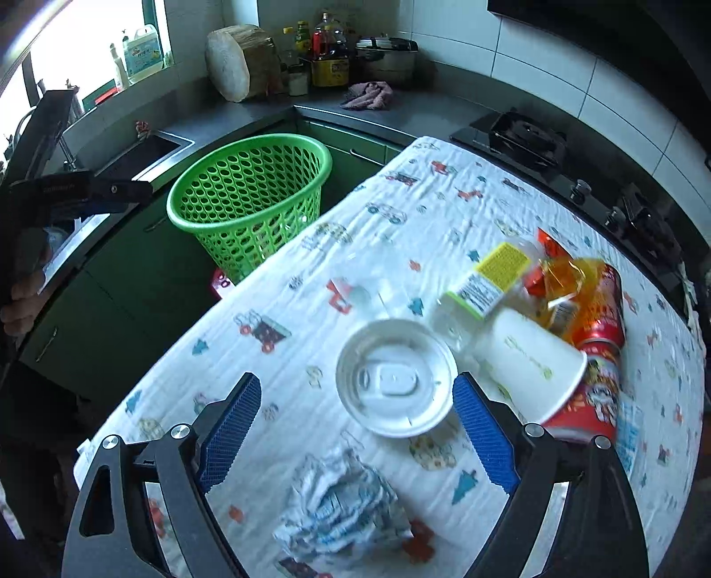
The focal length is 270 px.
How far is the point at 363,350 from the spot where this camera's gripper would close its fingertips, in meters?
0.09

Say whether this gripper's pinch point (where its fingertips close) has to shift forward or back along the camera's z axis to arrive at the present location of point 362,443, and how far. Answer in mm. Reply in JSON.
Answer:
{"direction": "forward", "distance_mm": 60}

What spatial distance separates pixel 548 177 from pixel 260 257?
1.967 ft

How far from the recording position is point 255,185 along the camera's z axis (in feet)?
1.64

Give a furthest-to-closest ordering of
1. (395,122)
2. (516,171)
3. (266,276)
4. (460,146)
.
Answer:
1. (395,122)
2. (460,146)
3. (516,171)
4. (266,276)

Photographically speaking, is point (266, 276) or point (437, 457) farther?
point (266, 276)

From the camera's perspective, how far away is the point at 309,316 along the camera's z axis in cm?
24.7

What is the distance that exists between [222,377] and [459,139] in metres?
0.60

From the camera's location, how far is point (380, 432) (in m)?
0.18

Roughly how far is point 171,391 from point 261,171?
44.5 centimetres

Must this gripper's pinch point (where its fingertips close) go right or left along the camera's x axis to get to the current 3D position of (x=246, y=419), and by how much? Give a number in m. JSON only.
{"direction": "left", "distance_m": 0.044}

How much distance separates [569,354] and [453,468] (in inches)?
4.92

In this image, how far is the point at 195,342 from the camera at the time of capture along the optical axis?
23.1 cm

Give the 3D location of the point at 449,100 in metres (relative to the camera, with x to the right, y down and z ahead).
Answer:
(0.311, -0.665, 0.678)

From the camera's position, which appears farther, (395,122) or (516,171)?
(395,122)

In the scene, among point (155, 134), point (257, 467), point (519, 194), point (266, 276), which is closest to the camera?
point (257, 467)

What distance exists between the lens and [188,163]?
0.49 m

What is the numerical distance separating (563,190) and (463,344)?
49.1cm

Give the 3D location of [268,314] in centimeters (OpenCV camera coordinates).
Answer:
(-8.1, 1.1, 24.8)

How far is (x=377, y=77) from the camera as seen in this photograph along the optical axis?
681 mm

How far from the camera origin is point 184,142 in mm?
522

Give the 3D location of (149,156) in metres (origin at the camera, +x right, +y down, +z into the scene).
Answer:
(-0.650, -0.465, 0.592)

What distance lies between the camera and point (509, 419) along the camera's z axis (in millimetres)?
75

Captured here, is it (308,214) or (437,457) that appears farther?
(308,214)

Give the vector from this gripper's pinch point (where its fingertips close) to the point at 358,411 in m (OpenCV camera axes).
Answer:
(0.002, 0.045, 0.064)

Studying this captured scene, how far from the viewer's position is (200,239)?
34.9cm

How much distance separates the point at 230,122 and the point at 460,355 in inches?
30.31
